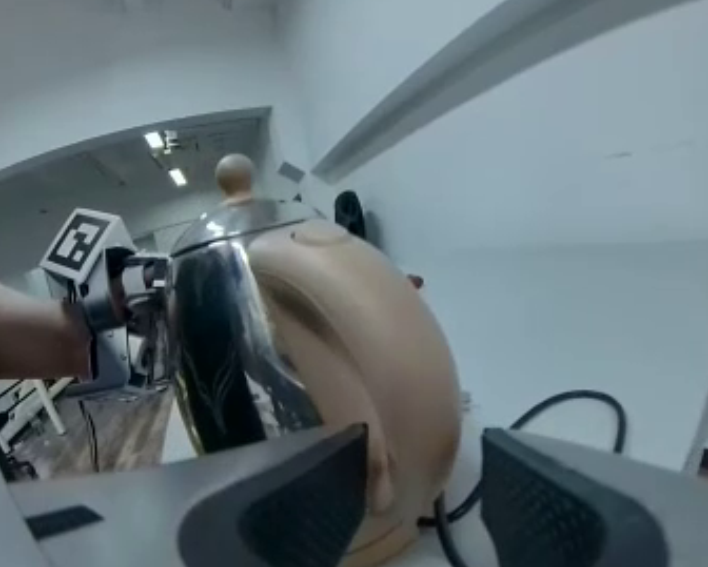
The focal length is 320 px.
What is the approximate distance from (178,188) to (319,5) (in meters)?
4.160

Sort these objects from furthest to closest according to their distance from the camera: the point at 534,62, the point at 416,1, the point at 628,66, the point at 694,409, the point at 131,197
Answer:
the point at 131,197 > the point at 416,1 > the point at 534,62 > the point at 628,66 > the point at 694,409

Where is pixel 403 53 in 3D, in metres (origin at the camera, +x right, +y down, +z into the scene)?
(0.163, -0.914, 1.082)

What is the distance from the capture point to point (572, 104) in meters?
0.686

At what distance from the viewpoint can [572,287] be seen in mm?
484

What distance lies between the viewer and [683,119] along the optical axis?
42.9 cm

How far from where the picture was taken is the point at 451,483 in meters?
0.193

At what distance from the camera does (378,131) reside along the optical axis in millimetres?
1701

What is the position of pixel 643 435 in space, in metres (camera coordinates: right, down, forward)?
(0.201, 0.115, 0.159)

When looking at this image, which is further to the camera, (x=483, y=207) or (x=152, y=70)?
(x=152, y=70)

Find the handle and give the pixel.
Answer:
(359,361)

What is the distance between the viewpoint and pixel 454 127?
1.163m

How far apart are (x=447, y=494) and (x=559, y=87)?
1.025 m

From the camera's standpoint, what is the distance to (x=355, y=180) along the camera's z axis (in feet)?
7.085

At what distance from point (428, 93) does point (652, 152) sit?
96.1 centimetres

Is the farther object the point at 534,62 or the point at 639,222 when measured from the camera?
the point at 534,62

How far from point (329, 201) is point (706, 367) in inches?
103.52

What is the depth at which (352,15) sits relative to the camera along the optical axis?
1.323 m
